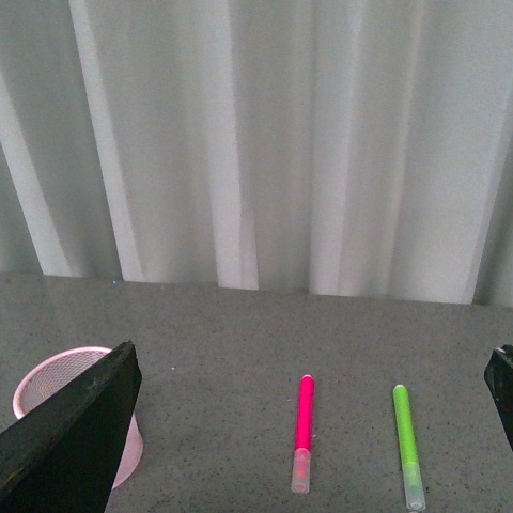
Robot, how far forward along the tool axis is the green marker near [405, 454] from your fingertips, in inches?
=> 6.7 in
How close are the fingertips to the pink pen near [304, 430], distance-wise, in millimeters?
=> 345 mm
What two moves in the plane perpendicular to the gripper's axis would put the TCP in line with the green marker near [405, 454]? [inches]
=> 4.5 in right and 10.9 in down
